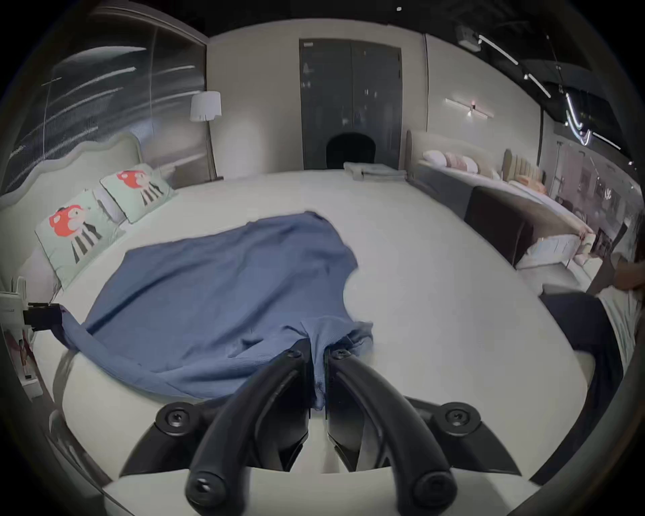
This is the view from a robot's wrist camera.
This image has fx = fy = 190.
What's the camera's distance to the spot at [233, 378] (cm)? 16.3
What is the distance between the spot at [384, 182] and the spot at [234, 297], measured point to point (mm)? 878
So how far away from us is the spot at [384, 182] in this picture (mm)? 886
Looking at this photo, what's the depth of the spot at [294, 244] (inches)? 15.3
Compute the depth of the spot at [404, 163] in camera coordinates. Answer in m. 2.569
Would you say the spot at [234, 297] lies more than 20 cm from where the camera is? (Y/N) Y
